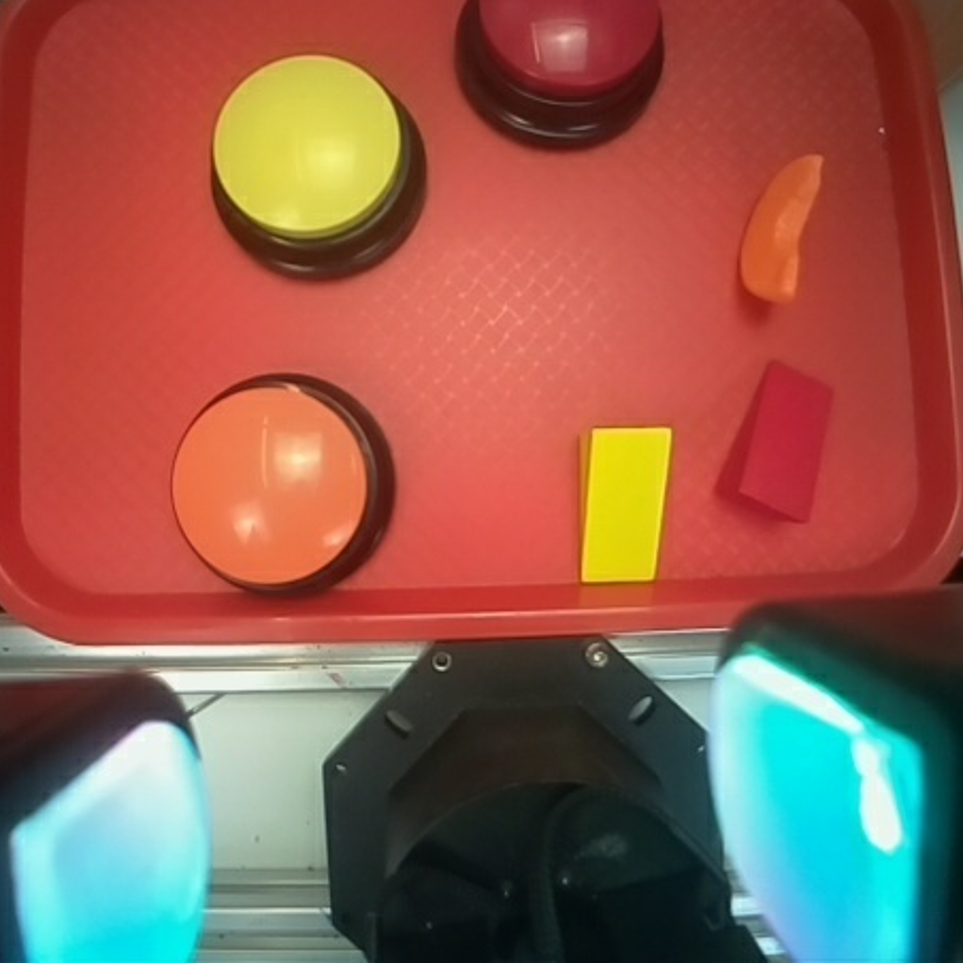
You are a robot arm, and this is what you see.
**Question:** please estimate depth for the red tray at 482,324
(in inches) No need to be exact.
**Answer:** Its depth is about 12 in.

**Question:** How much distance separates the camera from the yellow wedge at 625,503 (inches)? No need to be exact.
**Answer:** Its depth is about 11 in.

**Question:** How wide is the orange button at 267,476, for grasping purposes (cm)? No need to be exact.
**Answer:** I'd say 7 cm.

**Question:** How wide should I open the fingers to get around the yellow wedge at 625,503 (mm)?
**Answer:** That'd be about 33 mm.

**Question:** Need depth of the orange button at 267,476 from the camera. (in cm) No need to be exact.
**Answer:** It's roughly 24 cm from the lens.

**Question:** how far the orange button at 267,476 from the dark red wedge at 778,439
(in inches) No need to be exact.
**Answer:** Roughly 8 in.

